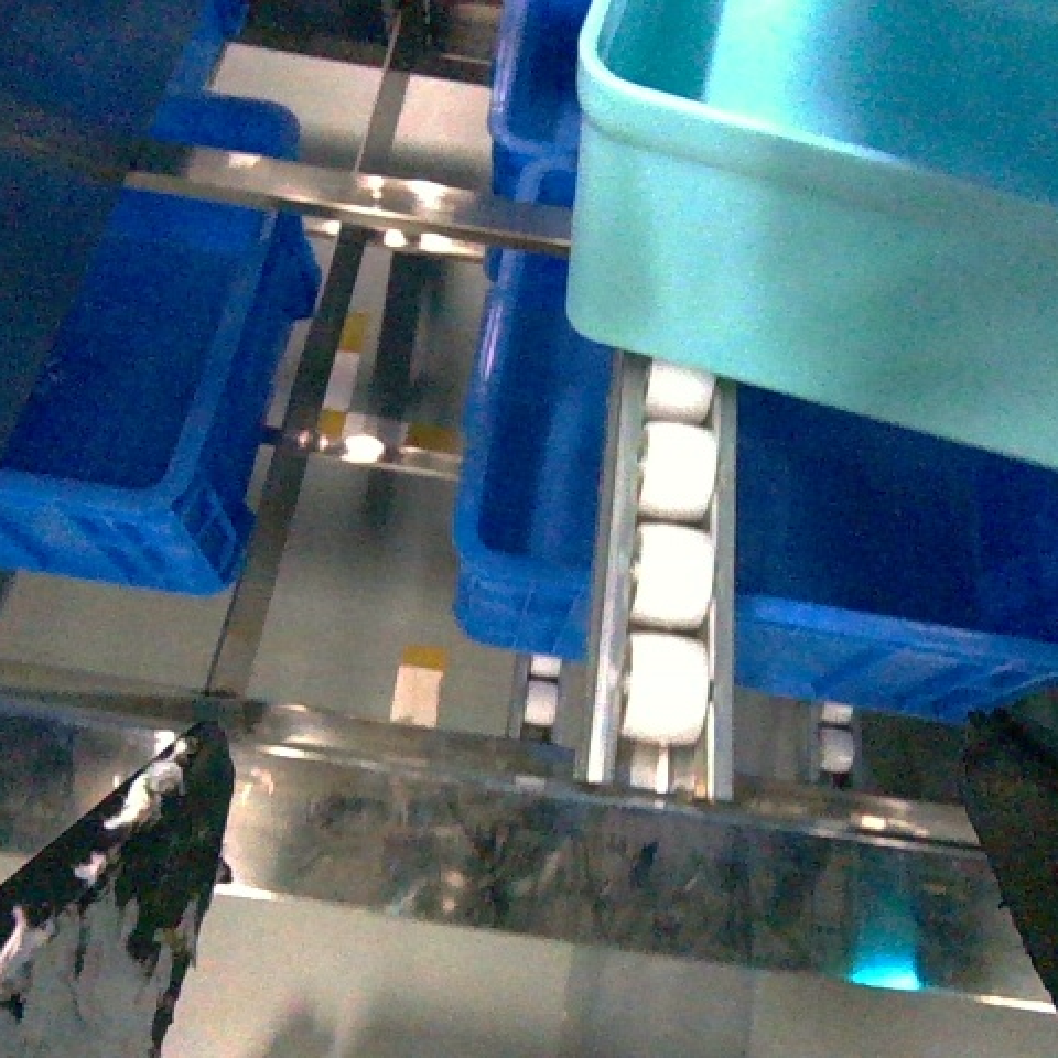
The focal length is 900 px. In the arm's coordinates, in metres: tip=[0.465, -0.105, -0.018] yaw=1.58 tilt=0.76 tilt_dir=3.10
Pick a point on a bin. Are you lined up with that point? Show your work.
Bin: pixel (884, 245)
Spot straight below the gripper: (539, 750)
Error right in the picture ≈ 0.084 m
Error up in the picture ≈ 0.118 m
Picture right, in the arm's axes = (cos(yaw), sin(yaw)) = (cos(1.58), sin(1.58)) = (-0.009, 1.000)
Picture up, in the arm's axes = (-sin(yaw), cos(yaw)) = (-1.000, -0.009)
Move = error right * picture right + error up * picture up = 0.084 * (-0.009, 1.000) + 0.118 * (-1.000, -0.009) = (-0.119, 0.083) m
Goal = tip + move = (0.465, -0.105) + (-0.119, 0.083) = (0.346, -0.022) m
Distance to move = sqrt((-0.119)^2 + 0.083^2) = 0.145 m
Lined up (within 0.02 m)? 0.145 >= 0.02, so no
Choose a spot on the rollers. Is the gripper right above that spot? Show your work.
Rollers: pixel (675, 574)
Spot straight below the gripper: (539, 750)
Error right in the picture ≈ 0.041 m
Error up in the picture ≈ 0.051 m
Picture right, in the arm's axes = (cos(yaw), sin(yaw)) = (cos(1.58), sin(1.58)) = (-0.009, 1.000)
Picture up, in the arm's axes = (-sin(yaw), cos(yaw)) = (-1.000, -0.009)
Move = error right * picture right + error up * picture up = 0.041 * (-0.009, 1.000) + 0.051 * (-1.000, -0.009) = (-0.051, 0.041) m
Goal = tip + move = (0.465, -0.105) + (-0.051, 0.041) = (0.414, -0.064) m
Distance to move = sqrt((-0.051)^2 + 0.041^2) = 0.065 m
Lined up (within 0.02 m)? 0.065 >= 0.02, so no
